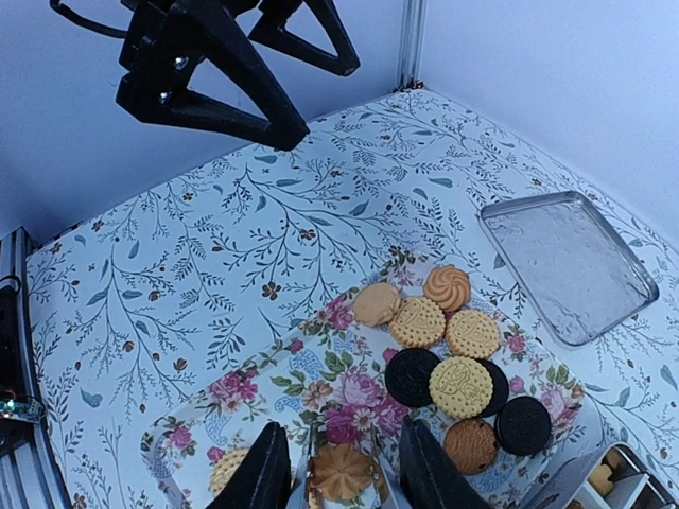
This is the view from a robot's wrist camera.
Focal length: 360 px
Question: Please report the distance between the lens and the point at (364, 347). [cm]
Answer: 28.2

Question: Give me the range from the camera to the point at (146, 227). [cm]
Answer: 37.3

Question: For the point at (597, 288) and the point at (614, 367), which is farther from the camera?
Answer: point at (597, 288)

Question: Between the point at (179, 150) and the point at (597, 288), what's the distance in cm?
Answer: 57.3

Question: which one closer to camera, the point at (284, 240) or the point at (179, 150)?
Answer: point at (284, 240)

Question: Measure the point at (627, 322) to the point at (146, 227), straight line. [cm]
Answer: 53.9

